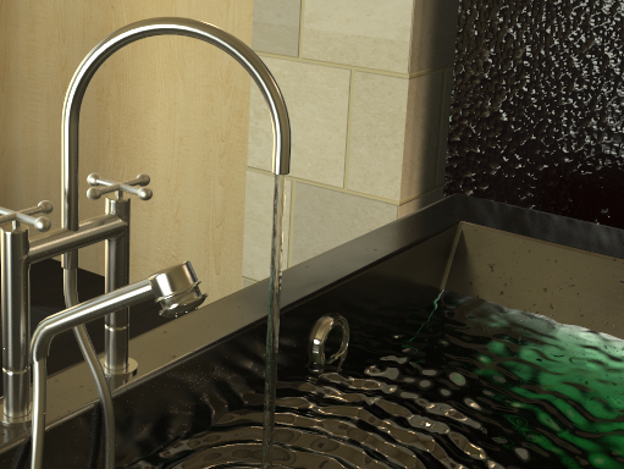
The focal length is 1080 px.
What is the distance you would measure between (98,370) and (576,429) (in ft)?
2.25

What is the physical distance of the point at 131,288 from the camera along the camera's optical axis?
1130 millimetres

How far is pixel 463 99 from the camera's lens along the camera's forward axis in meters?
2.48

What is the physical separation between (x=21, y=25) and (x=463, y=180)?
1.89 m

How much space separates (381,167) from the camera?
262 centimetres

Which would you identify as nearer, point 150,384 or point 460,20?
point 150,384

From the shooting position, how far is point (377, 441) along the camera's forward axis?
1477 mm

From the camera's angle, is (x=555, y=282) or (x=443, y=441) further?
(x=555, y=282)

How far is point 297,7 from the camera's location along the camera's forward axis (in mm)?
2648

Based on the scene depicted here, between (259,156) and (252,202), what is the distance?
13 centimetres

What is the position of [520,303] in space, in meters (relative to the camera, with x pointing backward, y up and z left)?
(-1.96, -0.12, -0.37)

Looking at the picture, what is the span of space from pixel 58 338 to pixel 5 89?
1069 millimetres

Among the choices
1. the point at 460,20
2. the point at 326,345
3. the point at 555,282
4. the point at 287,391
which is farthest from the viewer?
the point at 460,20

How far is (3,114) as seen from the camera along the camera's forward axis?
3.85 m

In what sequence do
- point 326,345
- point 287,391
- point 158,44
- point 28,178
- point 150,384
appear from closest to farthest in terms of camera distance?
point 150,384, point 287,391, point 326,345, point 158,44, point 28,178

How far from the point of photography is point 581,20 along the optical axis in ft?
7.49

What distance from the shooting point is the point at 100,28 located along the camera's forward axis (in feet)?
11.4

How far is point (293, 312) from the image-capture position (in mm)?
1618

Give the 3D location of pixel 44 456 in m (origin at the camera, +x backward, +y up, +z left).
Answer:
(-1.23, -0.25, 0.30)

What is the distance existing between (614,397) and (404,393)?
1.02ft

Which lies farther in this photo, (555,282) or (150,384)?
(555,282)

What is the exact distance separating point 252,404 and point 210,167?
186cm

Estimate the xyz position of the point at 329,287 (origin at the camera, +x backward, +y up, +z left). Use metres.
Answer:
(-1.69, -0.08, -0.03)
